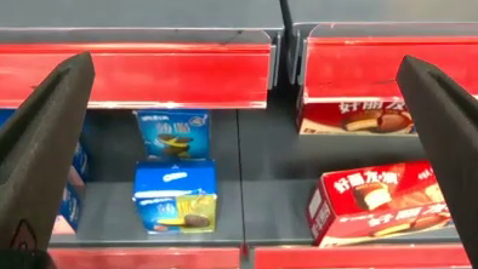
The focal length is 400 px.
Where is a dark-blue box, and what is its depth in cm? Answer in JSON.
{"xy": [175, 187], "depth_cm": 49.5}
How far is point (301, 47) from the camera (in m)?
0.258
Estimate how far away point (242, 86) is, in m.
0.261
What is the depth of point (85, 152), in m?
0.629
